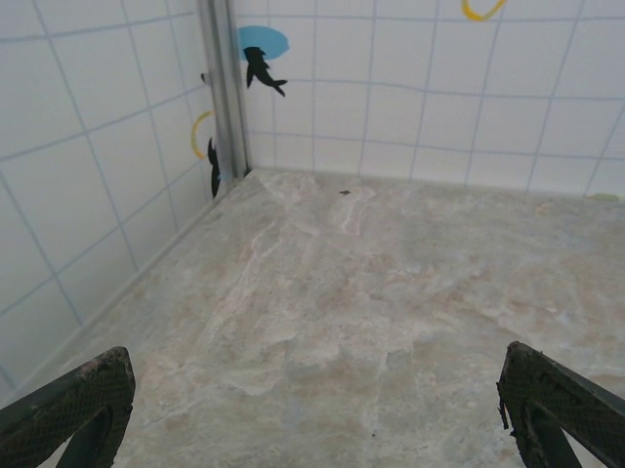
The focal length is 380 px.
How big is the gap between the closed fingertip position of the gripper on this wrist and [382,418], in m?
0.167

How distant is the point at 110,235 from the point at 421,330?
0.312 m

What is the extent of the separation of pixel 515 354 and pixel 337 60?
18.83 inches

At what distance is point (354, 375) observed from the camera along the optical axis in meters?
0.262

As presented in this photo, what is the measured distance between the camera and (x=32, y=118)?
291 millimetres

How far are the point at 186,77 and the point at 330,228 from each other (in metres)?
0.262

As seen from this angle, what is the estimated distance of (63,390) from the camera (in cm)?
7.1

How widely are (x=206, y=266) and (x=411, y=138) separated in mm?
326

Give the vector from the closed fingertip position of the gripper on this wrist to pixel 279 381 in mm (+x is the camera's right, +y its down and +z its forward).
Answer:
(-23, 67, 164)

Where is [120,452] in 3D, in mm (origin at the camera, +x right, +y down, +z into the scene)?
(-112, 128, 222)

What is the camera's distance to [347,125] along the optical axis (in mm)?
537

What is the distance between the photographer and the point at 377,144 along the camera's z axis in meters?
0.539

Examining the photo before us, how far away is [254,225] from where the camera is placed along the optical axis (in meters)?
0.430

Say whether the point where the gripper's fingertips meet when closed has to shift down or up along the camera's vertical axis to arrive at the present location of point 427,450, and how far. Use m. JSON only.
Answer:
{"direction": "down", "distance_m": 0.091}

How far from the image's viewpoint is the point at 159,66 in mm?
421

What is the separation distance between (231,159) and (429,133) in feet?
0.945

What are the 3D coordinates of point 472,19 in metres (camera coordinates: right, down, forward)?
(0.183, -0.246, 0.431)

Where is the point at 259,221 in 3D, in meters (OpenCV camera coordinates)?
(-0.059, -0.016, 0.437)

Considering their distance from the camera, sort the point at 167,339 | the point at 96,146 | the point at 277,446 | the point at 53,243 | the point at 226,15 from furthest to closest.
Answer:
the point at 226,15
the point at 96,146
the point at 53,243
the point at 167,339
the point at 277,446

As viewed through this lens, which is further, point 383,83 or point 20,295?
point 383,83

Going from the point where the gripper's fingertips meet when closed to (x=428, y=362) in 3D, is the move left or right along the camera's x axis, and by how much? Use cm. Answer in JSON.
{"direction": "right", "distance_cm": 8.1}

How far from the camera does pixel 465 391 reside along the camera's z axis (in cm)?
24.9

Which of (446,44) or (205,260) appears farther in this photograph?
(446,44)

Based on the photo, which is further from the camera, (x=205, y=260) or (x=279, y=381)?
(x=205, y=260)

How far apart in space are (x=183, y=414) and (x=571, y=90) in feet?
1.696

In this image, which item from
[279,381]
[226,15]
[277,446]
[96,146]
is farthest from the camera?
[226,15]

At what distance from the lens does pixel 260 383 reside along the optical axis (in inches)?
10.20
